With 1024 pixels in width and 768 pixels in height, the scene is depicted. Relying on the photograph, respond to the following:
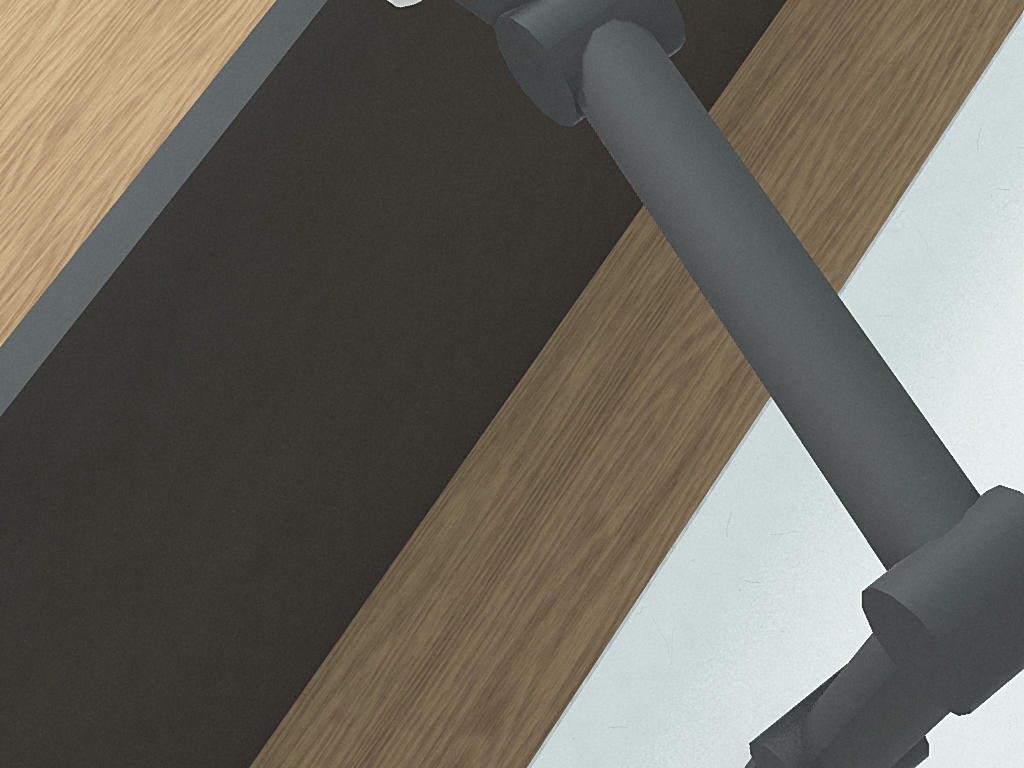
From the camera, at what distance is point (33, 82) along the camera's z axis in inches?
81.35

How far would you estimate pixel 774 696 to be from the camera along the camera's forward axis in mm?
1197

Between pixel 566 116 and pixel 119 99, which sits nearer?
pixel 566 116

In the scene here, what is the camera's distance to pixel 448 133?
4.652 feet

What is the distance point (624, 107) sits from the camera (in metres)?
0.93

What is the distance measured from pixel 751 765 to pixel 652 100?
369 millimetres

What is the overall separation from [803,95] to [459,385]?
47.3 centimetres

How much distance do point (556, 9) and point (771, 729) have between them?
1.049ft

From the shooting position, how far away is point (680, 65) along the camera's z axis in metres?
1.87

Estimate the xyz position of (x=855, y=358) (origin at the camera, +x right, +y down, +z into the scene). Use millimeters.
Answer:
(119, -9, 844)

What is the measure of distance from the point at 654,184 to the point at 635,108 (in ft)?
0.11

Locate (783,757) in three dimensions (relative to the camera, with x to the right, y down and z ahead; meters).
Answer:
(0.114, 0.157, 1.021)

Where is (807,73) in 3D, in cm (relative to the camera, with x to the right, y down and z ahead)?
(25.3, -26.5, 207.7)

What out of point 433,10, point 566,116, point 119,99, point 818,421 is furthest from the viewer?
point 119,99

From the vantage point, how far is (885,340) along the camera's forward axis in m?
1.27

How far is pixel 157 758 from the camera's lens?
1.59 m

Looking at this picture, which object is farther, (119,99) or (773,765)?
(119,99)

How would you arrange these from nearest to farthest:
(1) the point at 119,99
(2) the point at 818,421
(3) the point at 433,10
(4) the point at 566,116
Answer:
(2) the point at 818,421 → (4) the point at 566,116 → (3) the point at 433,10 → (1) the point at 119,99

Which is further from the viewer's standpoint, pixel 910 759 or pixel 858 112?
pixel 858 112

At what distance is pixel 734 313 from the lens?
87.5cm

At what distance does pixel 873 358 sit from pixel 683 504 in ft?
3.56

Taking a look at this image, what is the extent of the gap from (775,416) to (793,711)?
247mm

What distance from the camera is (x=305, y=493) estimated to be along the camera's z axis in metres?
1.56
